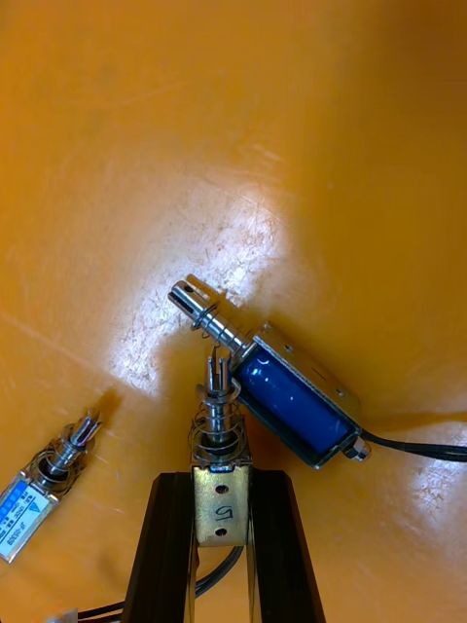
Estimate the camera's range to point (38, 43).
Estimated at 0.088m.

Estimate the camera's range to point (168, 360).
Estimated at 0.101m.

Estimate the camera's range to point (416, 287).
Estimated at 0.087m.

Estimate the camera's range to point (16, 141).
Estimated at 0.094m.

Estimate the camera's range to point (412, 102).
Estimated at 0.079m.

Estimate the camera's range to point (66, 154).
Estimated at 0.093m.

